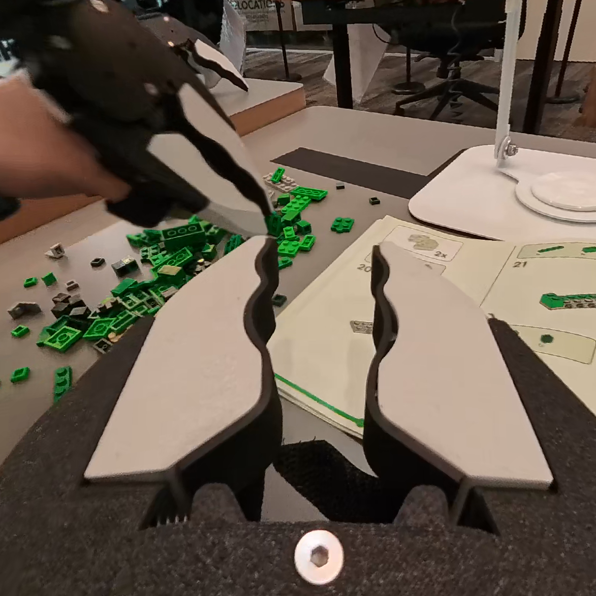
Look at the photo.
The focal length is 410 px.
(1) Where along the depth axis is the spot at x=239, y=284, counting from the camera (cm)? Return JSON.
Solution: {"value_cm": 10.4}
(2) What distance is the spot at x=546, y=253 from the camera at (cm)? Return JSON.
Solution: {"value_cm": 24.3}
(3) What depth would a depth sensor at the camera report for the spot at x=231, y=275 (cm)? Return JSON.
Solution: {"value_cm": 10.8}
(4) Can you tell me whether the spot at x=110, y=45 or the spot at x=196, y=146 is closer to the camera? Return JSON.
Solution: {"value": "spot at x=110, y=45"}
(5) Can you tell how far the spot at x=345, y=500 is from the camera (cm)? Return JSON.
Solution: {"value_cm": 16.1}
